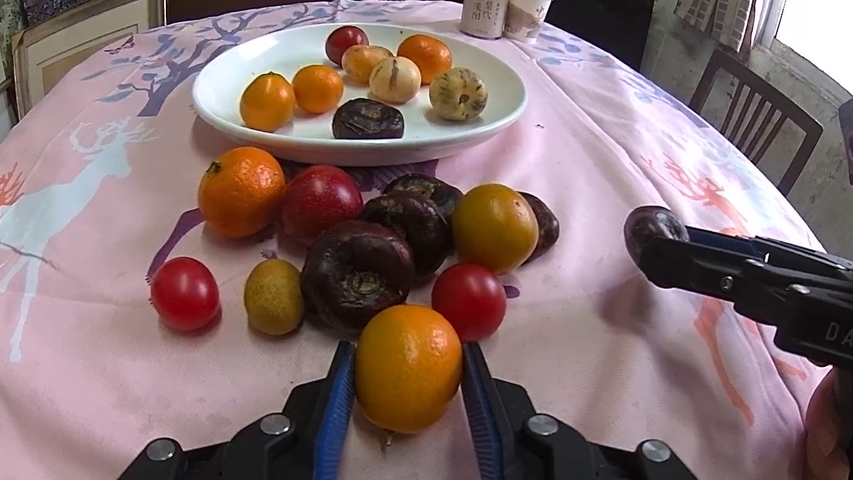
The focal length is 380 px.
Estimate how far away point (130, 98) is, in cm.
29.1
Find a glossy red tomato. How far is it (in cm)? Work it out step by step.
Pixel: (469, 296)
Edge pixels: (445, 270), (497, 329)
Span in pixels = √((497 - 445)² + (329 - 270)²) = 79 px
Real span ≈ 3.0 cm
Depth = focal length × real span / span in pixels = 380 × 3.0 / 79 = 14.4 cm
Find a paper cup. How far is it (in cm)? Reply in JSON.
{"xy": [529, 7], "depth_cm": 45.5}
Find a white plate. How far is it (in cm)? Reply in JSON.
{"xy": [282, 52], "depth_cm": 31.7}
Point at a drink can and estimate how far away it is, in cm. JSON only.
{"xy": [483, 12], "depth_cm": 46.2}
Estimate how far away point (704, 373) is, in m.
0.14
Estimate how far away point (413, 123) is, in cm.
25.8
